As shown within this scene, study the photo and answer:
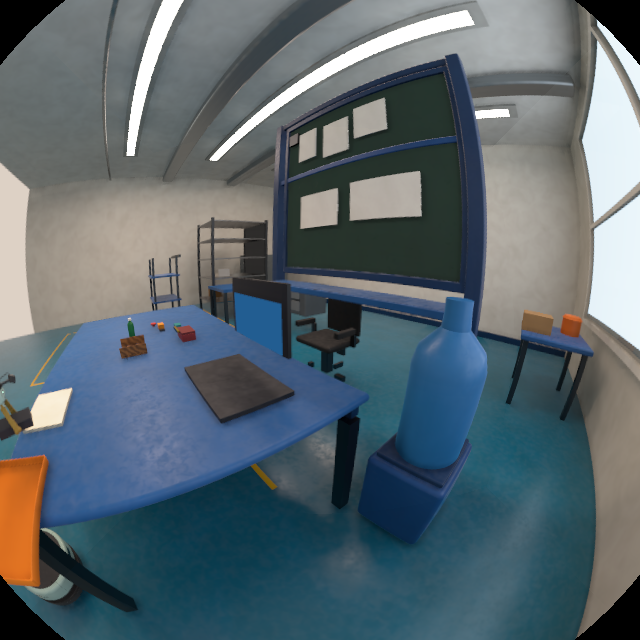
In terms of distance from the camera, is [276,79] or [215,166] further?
[215,166]

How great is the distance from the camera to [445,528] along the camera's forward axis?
0.89 m

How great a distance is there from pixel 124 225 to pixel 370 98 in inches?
273.08

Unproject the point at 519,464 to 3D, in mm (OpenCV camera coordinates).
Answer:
(1504, 1090, 1195)

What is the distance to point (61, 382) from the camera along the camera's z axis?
0.75 m

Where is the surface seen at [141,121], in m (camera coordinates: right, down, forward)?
(-3.031, -3.371, 2.406)

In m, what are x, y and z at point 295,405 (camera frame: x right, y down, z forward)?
(-0.091, 0.318, 0.878)

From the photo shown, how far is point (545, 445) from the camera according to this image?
1278 mm

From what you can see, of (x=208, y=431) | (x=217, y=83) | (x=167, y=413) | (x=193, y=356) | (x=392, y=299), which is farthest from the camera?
(x=217, y=83)

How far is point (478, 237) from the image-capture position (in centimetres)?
107.5

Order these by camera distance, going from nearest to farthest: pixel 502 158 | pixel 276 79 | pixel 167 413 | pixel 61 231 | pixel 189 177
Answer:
pixel 167 413
pixel 276 79
pixel 502 158
pixel 61 231
pixel 189 177

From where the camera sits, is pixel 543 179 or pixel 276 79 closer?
pixel 276 79

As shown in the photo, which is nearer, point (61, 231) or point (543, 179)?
point (543, 179)

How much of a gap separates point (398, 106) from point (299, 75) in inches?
84.33

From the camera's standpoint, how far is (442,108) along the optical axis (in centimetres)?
100.6

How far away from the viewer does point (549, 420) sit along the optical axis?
155.9 cm

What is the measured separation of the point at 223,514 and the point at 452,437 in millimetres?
1262

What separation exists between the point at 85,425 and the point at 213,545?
867 mm

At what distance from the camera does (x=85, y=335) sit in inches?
57.71

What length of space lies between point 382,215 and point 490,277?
150.09 inches

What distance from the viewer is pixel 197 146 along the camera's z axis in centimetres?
402.4

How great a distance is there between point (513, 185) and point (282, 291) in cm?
509.5

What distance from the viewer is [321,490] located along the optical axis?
126.5cm
